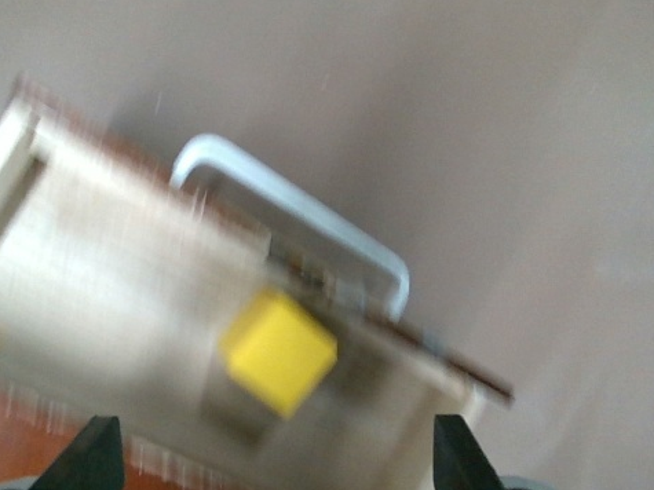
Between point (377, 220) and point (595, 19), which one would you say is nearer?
point (377, 220)

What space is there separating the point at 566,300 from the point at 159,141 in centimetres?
44.4

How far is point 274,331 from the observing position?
0.319m

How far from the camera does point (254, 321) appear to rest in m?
0.325

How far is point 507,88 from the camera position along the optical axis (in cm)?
53.8

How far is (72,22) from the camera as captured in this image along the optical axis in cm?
40.4

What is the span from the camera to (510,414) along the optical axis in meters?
0.571

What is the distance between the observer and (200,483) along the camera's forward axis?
0.839 ft

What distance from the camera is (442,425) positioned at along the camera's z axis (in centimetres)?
14.4

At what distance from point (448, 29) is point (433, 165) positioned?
0.415 feet

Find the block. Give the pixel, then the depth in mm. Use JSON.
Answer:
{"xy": [280, 351], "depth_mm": 321}

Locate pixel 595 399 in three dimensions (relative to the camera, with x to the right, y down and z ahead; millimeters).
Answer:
(298, 173, 607)

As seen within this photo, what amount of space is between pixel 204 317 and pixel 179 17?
0.829 ft

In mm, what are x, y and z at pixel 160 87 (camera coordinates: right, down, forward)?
(-136, -129, 430)

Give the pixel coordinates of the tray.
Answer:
(91,284)

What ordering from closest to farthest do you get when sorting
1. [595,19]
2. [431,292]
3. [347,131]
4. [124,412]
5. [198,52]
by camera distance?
[124,412] < [198,52] < [347,131] < [431,292] < [595,19]

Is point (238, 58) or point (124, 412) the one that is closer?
point (124, 412)

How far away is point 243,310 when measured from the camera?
1.138 ft

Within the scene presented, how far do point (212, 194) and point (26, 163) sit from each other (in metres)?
0.190
